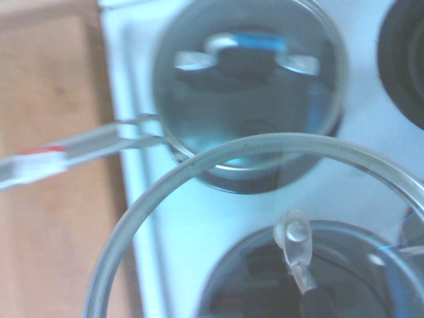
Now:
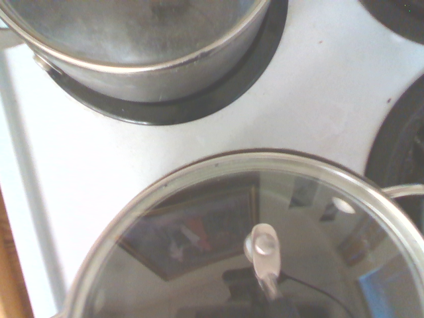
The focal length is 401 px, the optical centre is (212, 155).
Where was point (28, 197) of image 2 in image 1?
[153, 239]
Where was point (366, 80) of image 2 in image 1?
[404, 167]
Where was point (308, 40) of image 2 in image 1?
[358, 135]
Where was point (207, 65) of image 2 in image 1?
[286, 162]
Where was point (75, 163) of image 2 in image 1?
[185, 217]
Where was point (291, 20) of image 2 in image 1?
[346, 121]
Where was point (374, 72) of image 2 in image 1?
[411, 161]
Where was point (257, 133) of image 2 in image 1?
[318, 203]
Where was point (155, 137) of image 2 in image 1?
[242, 202]
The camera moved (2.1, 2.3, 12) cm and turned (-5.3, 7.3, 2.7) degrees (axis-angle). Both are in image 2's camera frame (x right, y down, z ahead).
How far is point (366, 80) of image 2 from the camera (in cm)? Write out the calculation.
Match in image 1: (404, 167)
Lens distortion: small
Corrected for the turn = (404, 167) rotated by (5.3, -7.3, -2.7) degrees = (344, 123)
Disparity in y = 123 - 80 = 43 px
Pixels from centre = 123 - 155 = -32 px
Depth = (focal length * move down - pixels from centre * move ahead) / disparity = (401 * 2.3 - (-32) * 12) / 43 = (922.3 - (-384)) / 43 = 1306.3 / 43 = 30.4 cm
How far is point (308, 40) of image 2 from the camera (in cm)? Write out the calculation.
Match in image 1: (358, 135)
Lens distortion: small
Corrected for the turn = (358, 135) rotated by (5.3, -7.3, -2.7) degrees = (302, 93)
Disparity in y = 93 - 40 = 53 px
Pixels from centre = 93 - 155 = -62 px
Depth = (focal length * move down - pixels from centre * move ahead) / disparity = (401 * 2.3 - (-62) * 12) / 53 = (922.3 - (-744)) / 53 = 1666.3 / 53 = 31.4 cm
